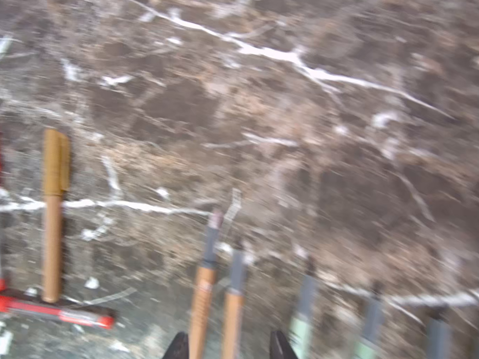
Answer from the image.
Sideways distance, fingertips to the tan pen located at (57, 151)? left: 0.156 meters
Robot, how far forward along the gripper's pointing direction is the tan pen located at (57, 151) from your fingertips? 0.139 meters
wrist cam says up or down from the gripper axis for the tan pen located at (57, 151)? up
